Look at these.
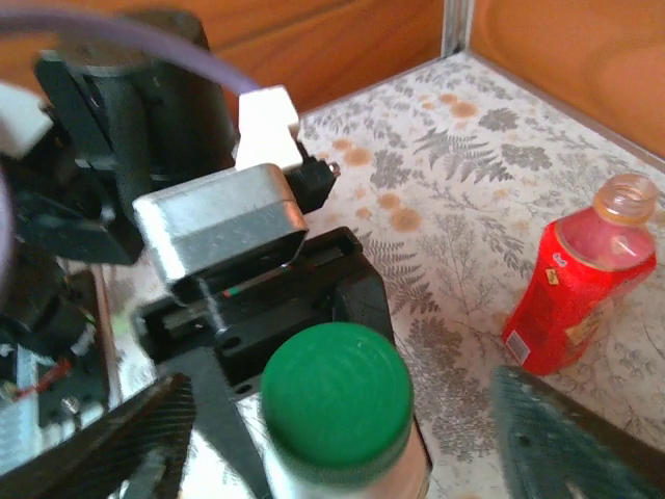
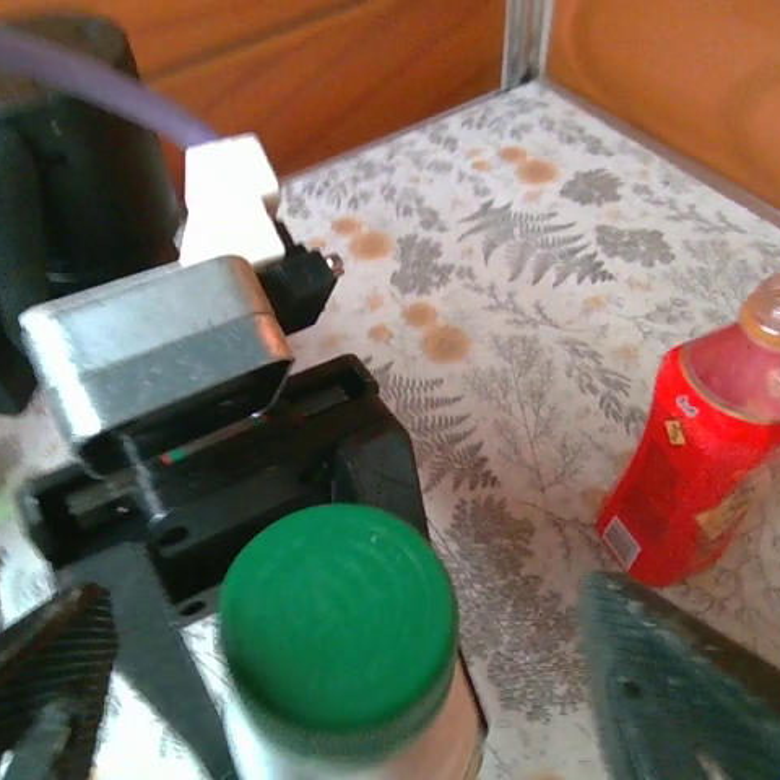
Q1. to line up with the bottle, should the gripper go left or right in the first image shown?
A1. Right.

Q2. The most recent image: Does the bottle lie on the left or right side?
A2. Right.

